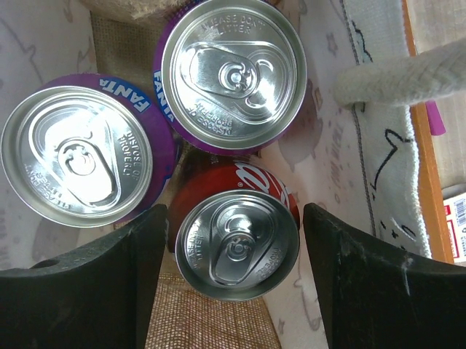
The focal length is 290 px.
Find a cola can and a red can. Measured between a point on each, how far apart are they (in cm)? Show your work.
Cola can: pixel (234, 236), depth ≈ 11.6 cm
Red can: pixel (209, 174), depth ≈ 12.2 cm
Difference across the image ≈ 2.7 cm
Depth difference = 12.2 − 11.6 = 0.6 cm
Straight-line distance = √(difference across the image² + depth difference²) = √(2.7² + 0.6²) = 2.8 cm
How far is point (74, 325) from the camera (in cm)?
6.6
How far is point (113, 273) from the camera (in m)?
0.083
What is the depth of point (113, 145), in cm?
10.5
